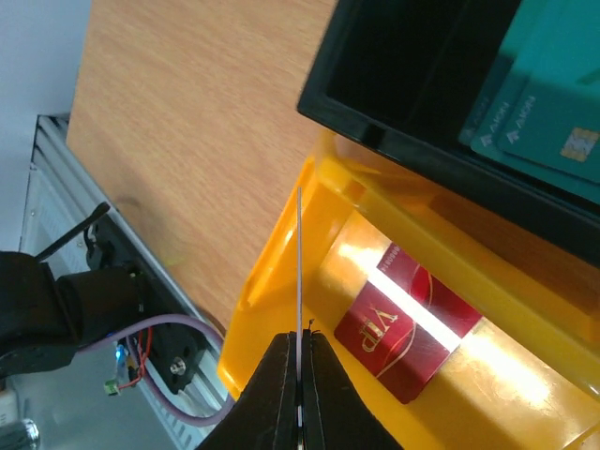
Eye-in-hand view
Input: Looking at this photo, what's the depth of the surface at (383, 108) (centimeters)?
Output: approximately 15.6 centimeters
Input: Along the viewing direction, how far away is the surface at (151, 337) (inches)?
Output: approximately 13.0 inches
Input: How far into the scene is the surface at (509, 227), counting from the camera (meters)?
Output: approximately 0.167 meters
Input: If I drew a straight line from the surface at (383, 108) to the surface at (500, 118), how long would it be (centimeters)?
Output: approximately 4.7 centimeters
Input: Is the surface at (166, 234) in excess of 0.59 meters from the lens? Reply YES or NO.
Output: NO
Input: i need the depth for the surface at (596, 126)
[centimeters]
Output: approximately 13.0 centimeters
